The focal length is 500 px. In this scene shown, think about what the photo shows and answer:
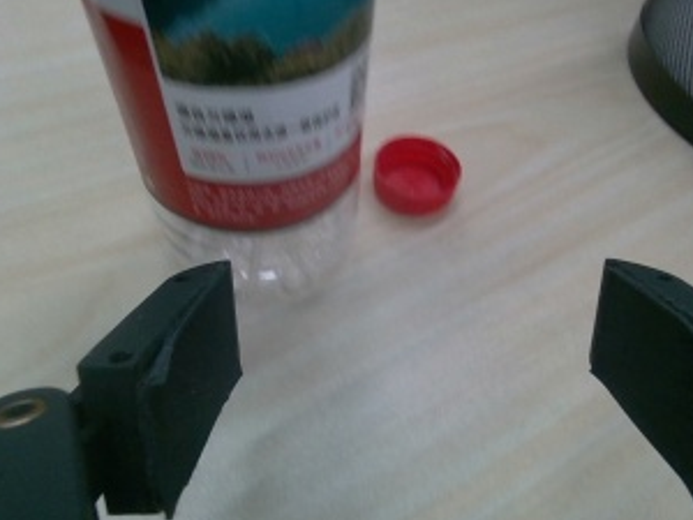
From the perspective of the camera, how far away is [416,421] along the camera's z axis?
0.143 m

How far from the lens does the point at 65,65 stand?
0.223 meters

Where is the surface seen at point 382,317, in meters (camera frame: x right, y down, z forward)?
(0.012, 0.019, 0.162)

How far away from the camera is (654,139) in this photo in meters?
0.224

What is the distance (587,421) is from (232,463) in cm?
10.4

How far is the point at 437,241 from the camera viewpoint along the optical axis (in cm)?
18.2

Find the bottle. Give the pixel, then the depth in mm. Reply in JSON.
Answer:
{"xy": [250, 121], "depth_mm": 103}

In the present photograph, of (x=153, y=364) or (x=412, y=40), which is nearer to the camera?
(x=153, y=364)

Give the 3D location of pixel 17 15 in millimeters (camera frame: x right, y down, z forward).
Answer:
(-155, -116, 242)

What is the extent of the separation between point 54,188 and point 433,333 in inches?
5.63

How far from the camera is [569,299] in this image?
0.171 meters

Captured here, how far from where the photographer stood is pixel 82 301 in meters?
0.158

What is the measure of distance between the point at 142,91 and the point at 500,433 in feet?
0.415

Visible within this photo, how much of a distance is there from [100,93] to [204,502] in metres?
0.171

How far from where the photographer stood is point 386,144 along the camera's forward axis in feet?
0.641

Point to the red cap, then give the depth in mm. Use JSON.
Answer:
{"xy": [414, 172], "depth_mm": 197}

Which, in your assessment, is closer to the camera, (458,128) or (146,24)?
(146,24)

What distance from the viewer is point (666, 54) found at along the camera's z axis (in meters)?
0.227

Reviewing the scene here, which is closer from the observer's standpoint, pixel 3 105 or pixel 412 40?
pixel 3 105
